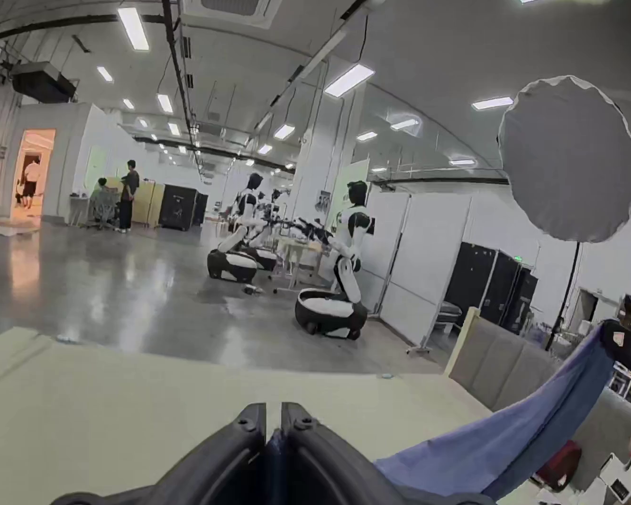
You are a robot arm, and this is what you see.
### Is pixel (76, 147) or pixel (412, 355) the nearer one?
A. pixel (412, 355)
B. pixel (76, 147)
A.

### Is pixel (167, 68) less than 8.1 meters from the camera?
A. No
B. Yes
B.

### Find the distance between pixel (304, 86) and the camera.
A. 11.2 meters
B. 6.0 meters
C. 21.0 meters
B.

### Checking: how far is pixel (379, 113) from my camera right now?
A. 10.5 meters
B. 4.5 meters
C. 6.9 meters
C.

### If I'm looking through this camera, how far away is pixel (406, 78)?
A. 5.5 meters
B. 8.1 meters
A.

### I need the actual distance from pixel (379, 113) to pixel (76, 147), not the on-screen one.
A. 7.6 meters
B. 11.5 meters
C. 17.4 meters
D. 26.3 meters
A.

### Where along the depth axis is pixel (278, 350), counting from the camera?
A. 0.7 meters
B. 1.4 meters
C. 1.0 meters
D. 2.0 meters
D.

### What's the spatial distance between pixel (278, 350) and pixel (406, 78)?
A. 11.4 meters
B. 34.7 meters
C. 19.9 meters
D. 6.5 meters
D.

